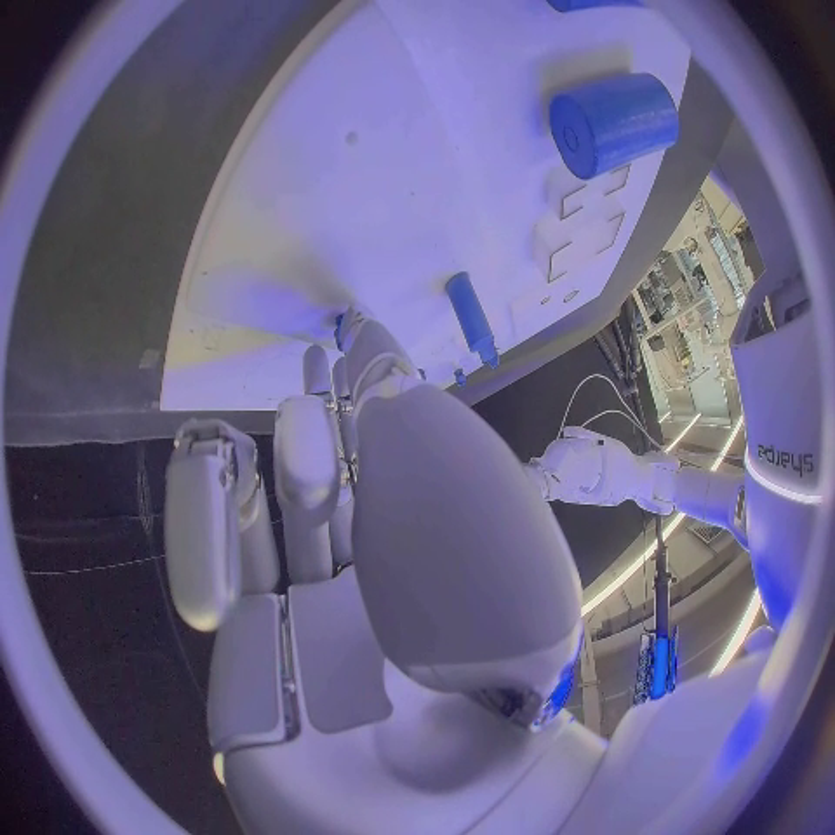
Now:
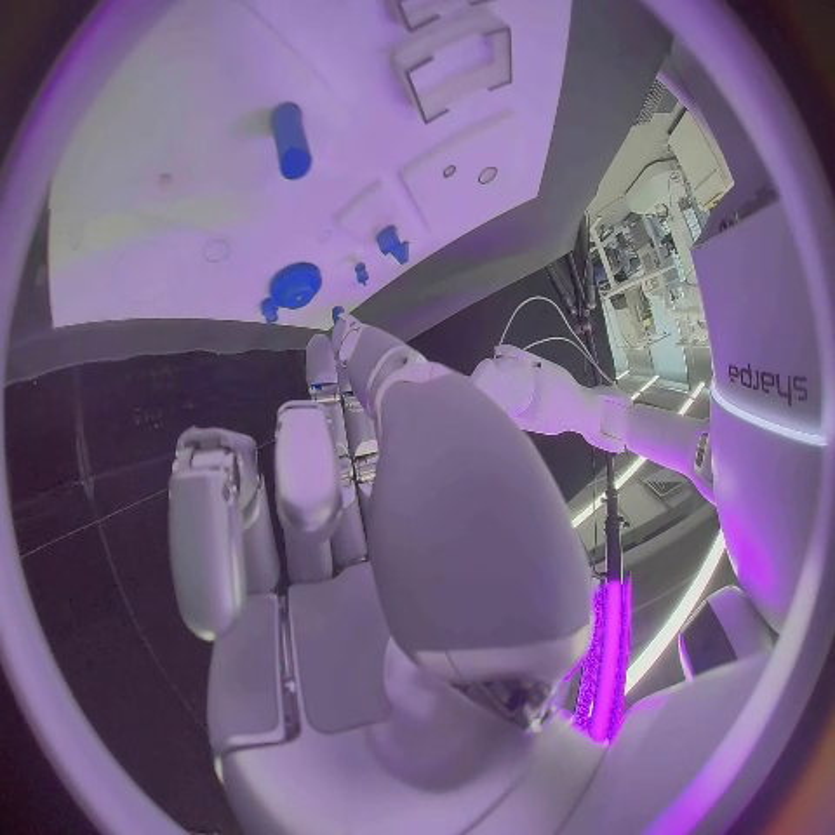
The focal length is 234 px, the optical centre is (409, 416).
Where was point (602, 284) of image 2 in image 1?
[639, 327]
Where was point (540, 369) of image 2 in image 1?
[603, 447]
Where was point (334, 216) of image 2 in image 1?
[451, 336]
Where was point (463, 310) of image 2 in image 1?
[519, 380]
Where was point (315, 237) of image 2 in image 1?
[431, 350]
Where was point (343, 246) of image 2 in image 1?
[448, 355]
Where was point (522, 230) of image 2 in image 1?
[582, 317]
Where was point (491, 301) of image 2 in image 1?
[544, 371]
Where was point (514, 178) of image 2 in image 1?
[586, 289]
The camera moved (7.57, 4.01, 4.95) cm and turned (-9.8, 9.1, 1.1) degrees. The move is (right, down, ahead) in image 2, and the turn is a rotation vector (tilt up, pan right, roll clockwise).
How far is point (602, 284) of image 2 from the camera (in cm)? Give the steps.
Match in image 1: (639, 327)
Lens distortion: too large to triangulate
Estimated depth: about 217.9 cm
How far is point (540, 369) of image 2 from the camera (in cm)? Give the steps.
Match in image 1: (603, 447)
Lens distortion: too large to triangulate
Estimated depth: about 36.1 cm
